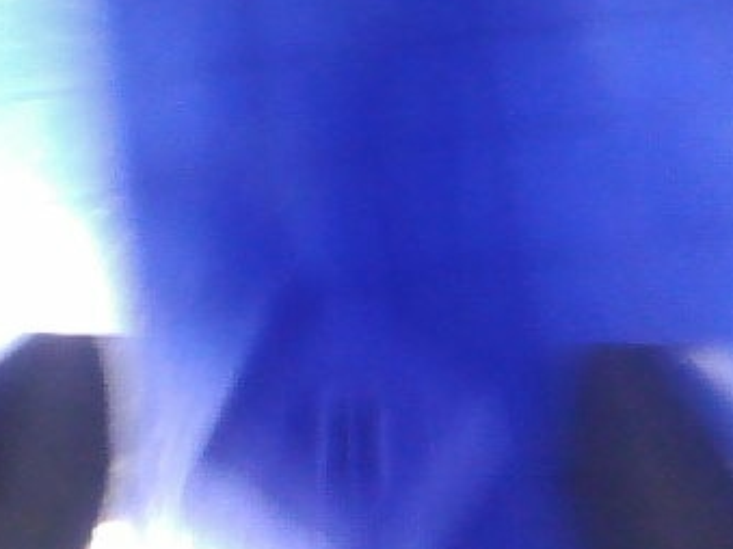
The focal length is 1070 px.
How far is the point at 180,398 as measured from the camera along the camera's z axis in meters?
0.27

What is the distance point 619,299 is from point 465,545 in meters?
0.07

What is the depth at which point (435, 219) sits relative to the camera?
27.4cm

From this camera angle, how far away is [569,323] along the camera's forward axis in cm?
27.5

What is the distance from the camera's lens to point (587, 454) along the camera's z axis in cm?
10.9

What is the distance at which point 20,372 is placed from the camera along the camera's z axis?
101mm

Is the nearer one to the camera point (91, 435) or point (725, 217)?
point (91, 435)

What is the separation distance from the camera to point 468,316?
0.891 ft

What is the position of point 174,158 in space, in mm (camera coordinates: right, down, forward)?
(-50, -30, 272)

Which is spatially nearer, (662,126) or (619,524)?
(619,524)

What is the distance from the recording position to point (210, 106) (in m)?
0.28

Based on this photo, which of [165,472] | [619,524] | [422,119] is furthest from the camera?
[422,119]

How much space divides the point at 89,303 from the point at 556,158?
126 mm

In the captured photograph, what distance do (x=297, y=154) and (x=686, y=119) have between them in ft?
0.34

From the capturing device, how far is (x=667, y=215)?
0.28 metres

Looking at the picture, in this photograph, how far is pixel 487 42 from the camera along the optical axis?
0.28 metres

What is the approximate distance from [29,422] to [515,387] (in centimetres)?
18.7

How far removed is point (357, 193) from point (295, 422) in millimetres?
71

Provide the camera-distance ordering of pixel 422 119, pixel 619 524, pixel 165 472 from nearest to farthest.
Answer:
pixel 619 524 → pixel 165 472 → pixel 422 119

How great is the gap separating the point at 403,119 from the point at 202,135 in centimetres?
5.3

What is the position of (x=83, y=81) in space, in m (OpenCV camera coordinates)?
(-0.074, -0.050, 0.273)

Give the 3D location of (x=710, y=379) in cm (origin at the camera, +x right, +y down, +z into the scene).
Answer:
(8.3, 2.5, 26.9)
